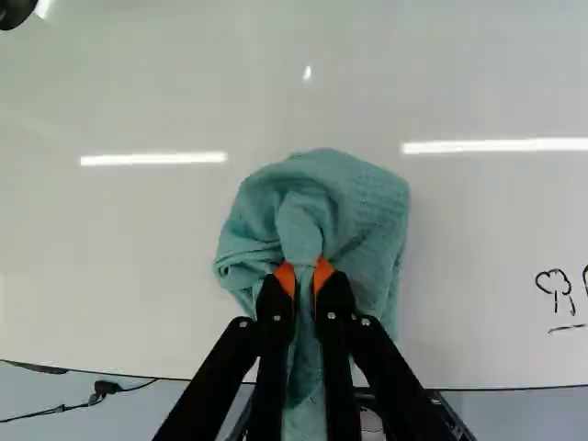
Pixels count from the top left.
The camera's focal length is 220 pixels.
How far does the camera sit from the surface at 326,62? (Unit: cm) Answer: 23.2
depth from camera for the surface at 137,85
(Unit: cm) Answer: 25.5
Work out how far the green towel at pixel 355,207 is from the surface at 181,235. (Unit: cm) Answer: 18.2
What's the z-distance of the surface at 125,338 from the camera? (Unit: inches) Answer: 8.9
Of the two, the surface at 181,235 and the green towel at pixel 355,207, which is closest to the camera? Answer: green towel at pixel 355,207
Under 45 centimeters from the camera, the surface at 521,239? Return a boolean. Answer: True
